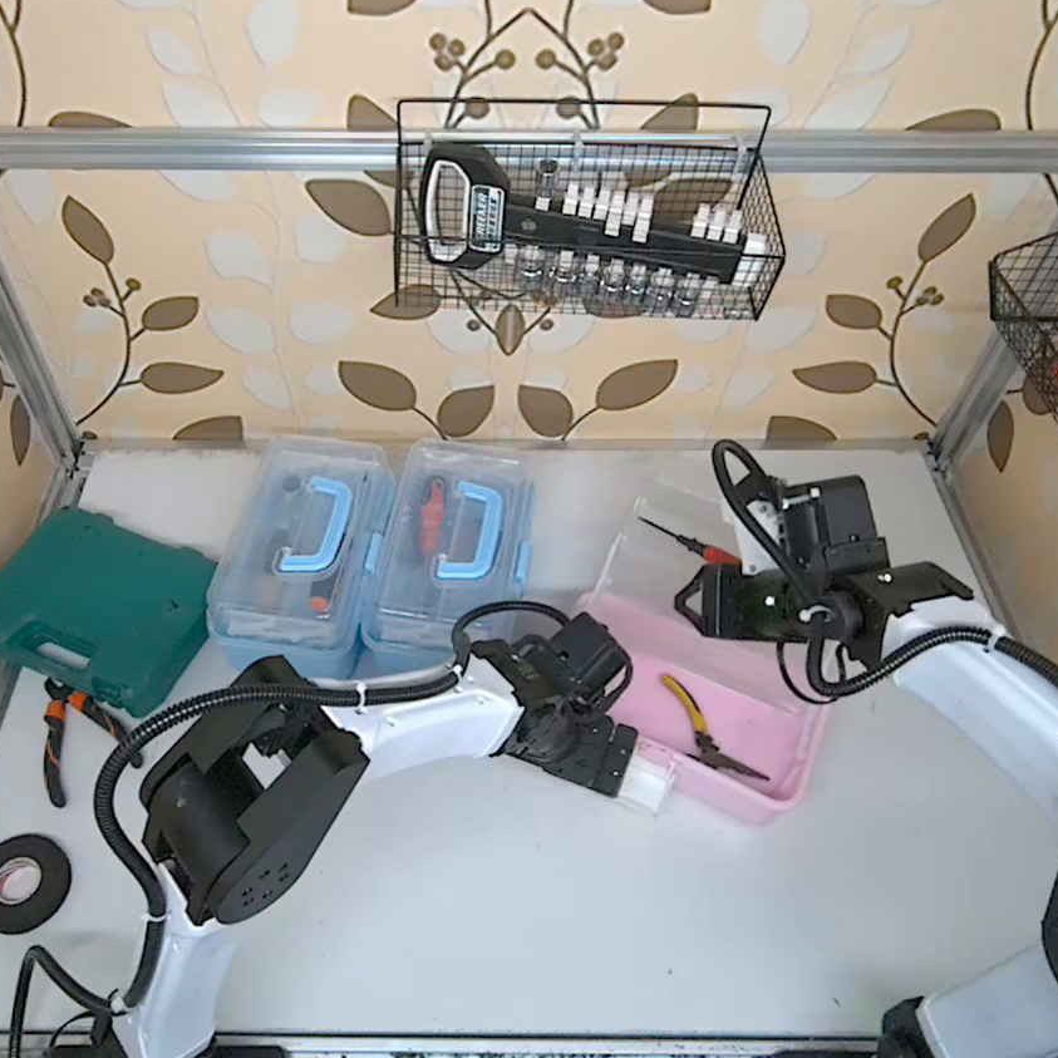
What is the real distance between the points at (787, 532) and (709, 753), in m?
0.306
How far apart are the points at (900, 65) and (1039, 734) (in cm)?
68.1
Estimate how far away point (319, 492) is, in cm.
102.4
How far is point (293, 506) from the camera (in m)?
1.064
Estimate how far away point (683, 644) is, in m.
0.956
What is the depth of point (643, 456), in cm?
122.0
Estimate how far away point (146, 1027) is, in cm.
61.2
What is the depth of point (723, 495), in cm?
70.5
